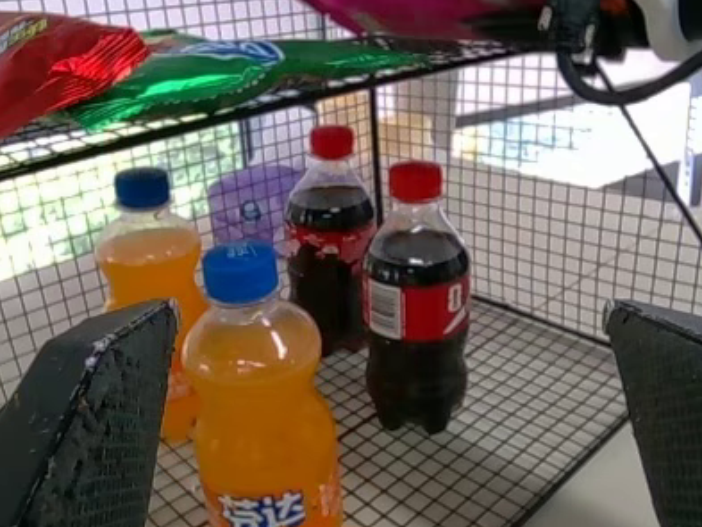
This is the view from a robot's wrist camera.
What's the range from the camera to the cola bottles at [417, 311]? Looks like 36.4 centimetres.
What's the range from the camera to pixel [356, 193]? Looks like 44.2 centimetres.
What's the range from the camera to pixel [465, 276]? Looks like 37.2 centimetres.
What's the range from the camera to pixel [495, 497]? Looks like 35.3 centimetres.
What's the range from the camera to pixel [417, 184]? Looks like 36.0 centimetres.
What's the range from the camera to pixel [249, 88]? Looks like 24.6 centimetres.
